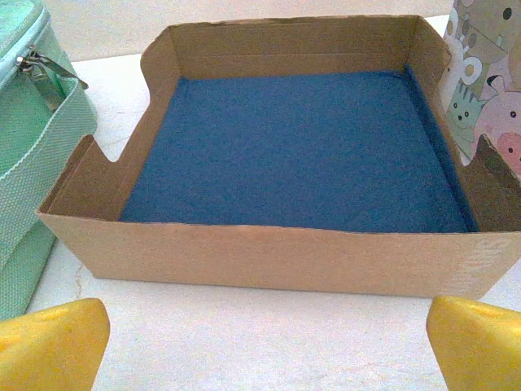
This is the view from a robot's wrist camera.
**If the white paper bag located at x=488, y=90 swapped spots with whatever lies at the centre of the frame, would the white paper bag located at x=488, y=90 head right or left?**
left

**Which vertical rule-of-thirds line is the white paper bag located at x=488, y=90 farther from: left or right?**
left

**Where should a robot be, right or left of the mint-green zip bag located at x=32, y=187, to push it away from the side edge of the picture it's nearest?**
left

